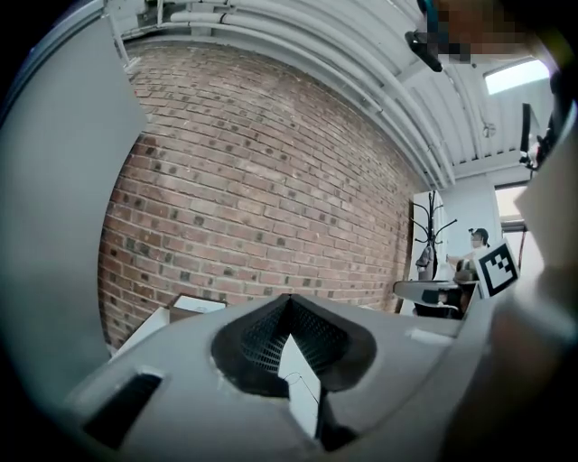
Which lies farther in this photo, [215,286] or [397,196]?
[397,196]

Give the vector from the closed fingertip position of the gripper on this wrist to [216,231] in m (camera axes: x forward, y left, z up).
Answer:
(0.404, 0.300, 0.039)

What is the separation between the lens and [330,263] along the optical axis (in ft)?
2.384

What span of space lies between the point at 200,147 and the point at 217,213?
0.314m

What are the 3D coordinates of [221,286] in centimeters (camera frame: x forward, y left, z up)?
(50.9, 27.8, -24.4)

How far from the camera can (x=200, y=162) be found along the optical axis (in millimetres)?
493

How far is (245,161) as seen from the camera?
22.40 inches

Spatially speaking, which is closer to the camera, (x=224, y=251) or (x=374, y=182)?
(x=224, y=251)

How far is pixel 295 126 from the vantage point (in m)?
0.683

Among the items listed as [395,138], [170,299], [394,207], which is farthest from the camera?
[395,138]

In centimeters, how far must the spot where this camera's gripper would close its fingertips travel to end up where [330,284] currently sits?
70.8

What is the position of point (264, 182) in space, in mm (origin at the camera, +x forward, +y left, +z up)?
(600, 111, 207)

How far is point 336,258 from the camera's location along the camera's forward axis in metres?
0.742

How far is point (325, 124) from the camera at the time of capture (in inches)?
30.56

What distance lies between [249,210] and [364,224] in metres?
0.736

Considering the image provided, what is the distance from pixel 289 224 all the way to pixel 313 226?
0.446 feet

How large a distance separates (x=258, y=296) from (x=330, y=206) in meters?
0.590

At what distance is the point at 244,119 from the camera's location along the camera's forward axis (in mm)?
569

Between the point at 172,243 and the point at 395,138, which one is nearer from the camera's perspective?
the point at 172,243

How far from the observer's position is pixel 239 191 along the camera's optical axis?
557mm

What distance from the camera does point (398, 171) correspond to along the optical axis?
1.154m

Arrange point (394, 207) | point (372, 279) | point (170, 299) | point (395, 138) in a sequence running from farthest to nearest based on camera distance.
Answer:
1. point (395, 138)
2. point (394, 207)
3. point (372, 279)
4. point (170, 299)

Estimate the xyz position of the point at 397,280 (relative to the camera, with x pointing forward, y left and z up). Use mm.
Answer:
(1044, -1033, -497)

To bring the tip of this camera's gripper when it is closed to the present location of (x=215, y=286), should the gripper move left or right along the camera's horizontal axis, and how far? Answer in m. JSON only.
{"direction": "left", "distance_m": 0.310}

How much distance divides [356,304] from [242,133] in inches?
48.08

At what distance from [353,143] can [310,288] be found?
40.75 inches

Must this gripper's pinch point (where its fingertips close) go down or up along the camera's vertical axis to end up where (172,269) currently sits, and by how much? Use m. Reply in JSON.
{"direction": "down", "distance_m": 0.113}
